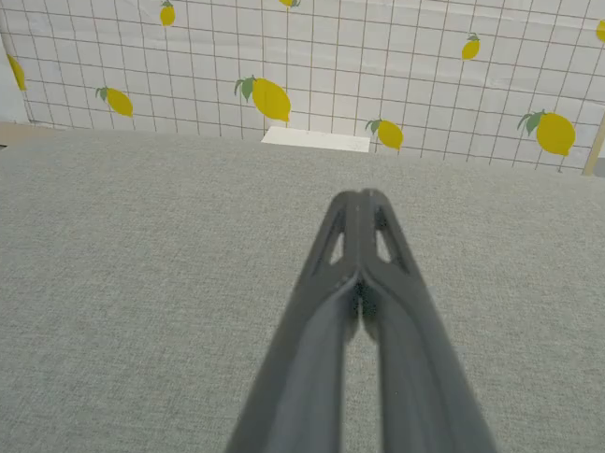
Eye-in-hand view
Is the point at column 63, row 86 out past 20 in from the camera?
Yep
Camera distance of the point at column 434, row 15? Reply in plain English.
Roughly 30.7 in.
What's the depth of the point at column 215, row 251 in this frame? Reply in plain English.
12.1 in.
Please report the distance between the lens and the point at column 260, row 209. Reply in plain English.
That's 13.8 in.
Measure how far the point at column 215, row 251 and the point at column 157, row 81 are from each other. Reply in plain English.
Estimated: 30.3 in.
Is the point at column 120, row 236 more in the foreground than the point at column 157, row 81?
Yep
